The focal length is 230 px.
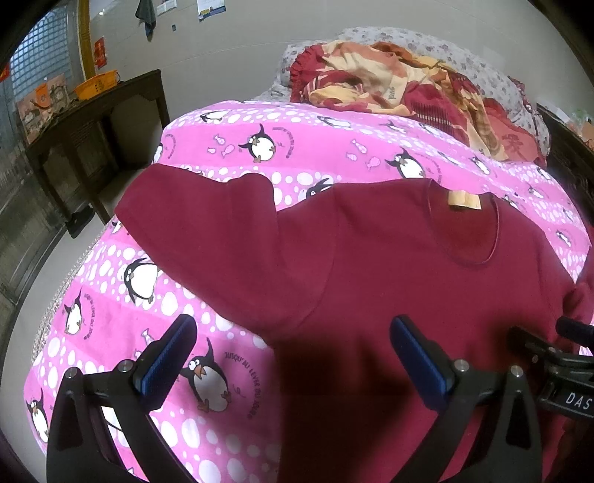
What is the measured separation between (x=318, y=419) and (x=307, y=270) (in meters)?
0.124

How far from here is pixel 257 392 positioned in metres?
0.145

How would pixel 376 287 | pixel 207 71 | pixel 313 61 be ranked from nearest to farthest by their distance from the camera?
pixel 376 287 < pixel 313 61 < pixel 207 71

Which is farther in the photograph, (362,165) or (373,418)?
(362,165)

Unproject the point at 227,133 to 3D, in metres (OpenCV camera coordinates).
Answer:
(-0.096, -0.165, 0.288)

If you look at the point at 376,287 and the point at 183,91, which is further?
the point at 183,91

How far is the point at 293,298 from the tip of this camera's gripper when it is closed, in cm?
4.3

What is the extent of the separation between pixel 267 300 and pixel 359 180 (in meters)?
0.178

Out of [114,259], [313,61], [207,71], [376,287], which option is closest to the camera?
[376,287]

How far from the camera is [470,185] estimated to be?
222 mm

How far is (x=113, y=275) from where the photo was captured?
19.8 cm

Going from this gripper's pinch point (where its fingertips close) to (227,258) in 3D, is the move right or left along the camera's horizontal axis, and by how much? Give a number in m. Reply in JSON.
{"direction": "left", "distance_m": 0.055}

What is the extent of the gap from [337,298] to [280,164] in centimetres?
17.5

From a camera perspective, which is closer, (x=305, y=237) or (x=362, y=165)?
(x=305, y=237)

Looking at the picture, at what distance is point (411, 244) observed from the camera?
21.3 cm

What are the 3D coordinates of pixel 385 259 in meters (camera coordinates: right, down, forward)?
(0.089, 0.011, 0.206)

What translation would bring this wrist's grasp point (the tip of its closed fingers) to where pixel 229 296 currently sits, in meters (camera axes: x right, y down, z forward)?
(-0.049, 0.002, 0.037)

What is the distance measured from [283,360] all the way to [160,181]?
27.2 cm

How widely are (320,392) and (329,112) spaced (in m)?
0.395

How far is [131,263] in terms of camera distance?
0.209m

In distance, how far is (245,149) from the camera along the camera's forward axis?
0.915 ft

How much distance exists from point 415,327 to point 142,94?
173.9 centimetres

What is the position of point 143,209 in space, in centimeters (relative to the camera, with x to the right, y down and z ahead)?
(-19.3, -5.0, 24.3)

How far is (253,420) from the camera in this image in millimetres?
130

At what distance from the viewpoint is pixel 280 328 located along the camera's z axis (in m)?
0.158

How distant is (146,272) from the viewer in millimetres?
204

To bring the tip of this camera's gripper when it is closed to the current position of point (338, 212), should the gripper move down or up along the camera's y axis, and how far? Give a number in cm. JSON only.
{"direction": "up", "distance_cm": 7.3}
